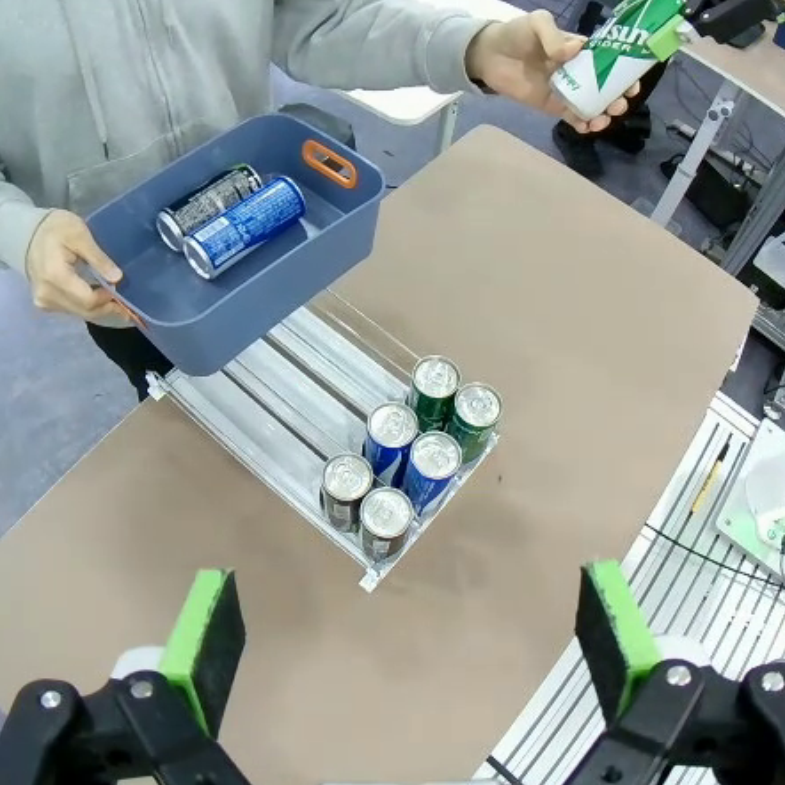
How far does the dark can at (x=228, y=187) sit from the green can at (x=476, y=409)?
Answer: about 0.356 m
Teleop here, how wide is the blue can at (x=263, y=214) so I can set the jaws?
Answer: about 0.046 m
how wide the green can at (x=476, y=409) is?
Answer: about 0.047 m
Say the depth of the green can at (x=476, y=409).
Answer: about 0.664 m
